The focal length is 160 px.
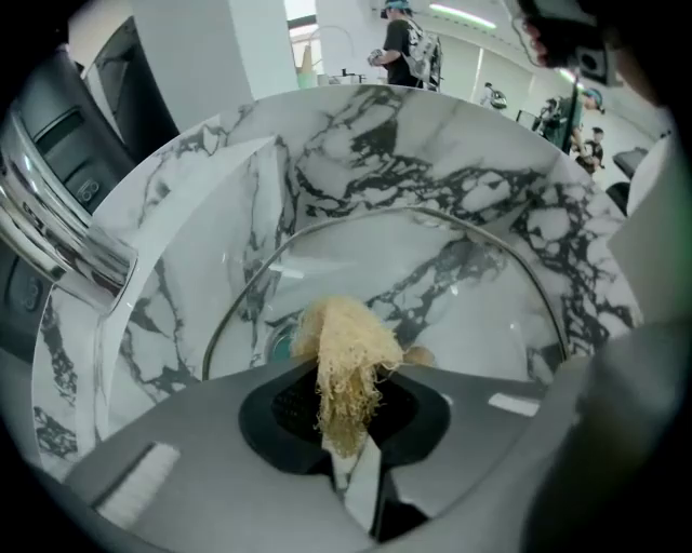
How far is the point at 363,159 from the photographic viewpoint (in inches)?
6.33

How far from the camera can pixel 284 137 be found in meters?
0.15

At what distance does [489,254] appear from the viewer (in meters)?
0.19

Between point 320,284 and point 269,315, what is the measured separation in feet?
0.23

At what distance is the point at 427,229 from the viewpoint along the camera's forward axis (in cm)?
21.5

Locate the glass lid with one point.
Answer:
(454, 325)

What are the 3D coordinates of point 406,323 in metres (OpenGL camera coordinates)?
(0.068, -0.053, -0.160)

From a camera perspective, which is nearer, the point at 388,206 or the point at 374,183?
the point at 374,183

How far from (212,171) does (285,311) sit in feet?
0.52

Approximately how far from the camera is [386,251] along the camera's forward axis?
20.5cm

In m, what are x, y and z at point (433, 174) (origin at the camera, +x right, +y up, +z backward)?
(0.105, 0.114, -0.156)

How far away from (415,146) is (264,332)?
25.7 centimetres

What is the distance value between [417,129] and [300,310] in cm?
22.7

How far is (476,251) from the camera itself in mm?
193

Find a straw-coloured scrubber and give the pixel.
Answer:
(344, 340)

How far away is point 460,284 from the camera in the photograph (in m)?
0.17

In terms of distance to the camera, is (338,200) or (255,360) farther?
(338,200)

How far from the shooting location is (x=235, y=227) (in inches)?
4.49

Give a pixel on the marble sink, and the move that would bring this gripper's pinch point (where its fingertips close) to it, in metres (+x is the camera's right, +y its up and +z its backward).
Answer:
[357, 142], offset (0.009, 0.193, -0.035)
